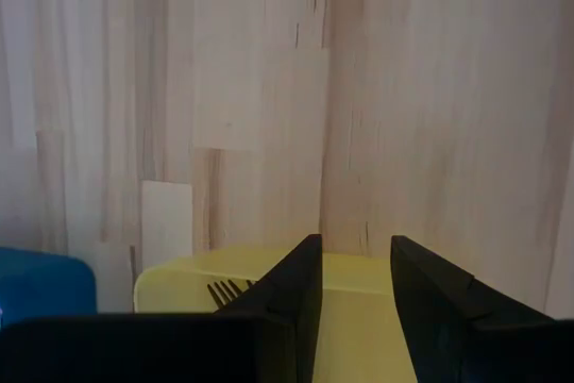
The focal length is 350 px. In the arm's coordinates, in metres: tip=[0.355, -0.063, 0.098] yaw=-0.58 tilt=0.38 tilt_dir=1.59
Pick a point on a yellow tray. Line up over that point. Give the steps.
Yellow tray: at (363, 352)
Going straight down, the gripper lands at: (387, 219)
Error right in the image ≈ -0.017 m
Error up in the image ≈ -0.091 m
Image right, in the arm's axes = (cos(yaw), sin(yaw)) = (cos(-0.58), sin(-0.58)) = (0.836, -0.548)
Image up, in the arm's axes = (-sin(yaw), cos(yaw)) = (0.548, 0.836)
Move = error right * image right + error up * image up = -0.017 * (0.836, -0.548) + (-0.091) * (0.548, 0.836) = (-0.064, -0.067) m
Target = tip + move = (0.355, -0.063) + (-0.064, -0.067) = (0.291, -0.130) m
Length of the move = sqrt((-0.064)^2 + (-0.067)^2) = 0.093 m
Lined up before the move (within 0.02 m)? 0.093 >= 0.02, so no
